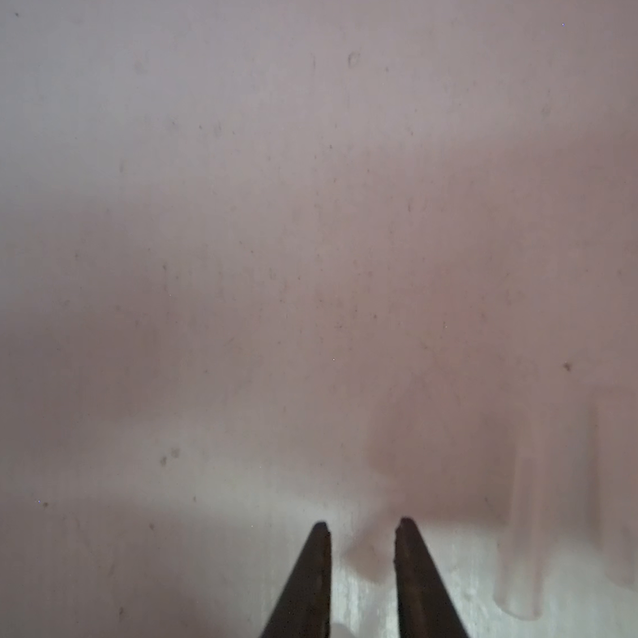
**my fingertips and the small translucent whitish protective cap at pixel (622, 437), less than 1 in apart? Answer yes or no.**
no

